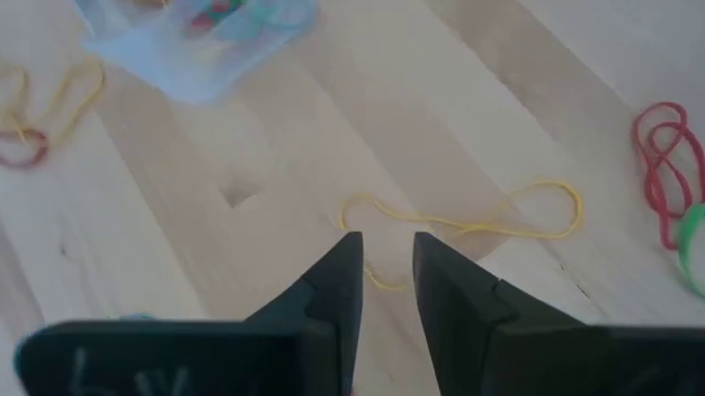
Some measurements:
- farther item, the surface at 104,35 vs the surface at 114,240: The surface at 104,35
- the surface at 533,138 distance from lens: 220 mm
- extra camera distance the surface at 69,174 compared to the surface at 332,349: 189 mm
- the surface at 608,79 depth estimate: 223 mm
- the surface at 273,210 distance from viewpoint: 229 mm
